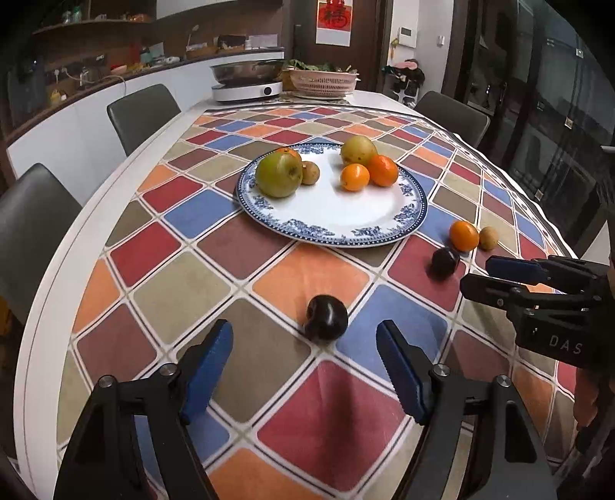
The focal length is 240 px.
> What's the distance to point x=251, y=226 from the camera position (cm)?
I'd say 21.7 cm.
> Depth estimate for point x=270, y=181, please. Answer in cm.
It's roughly 21.8 cm from the lens.
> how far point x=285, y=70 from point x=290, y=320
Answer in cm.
It's about 84.5 cm.
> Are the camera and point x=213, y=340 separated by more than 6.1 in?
No
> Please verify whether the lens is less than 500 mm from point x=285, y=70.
No
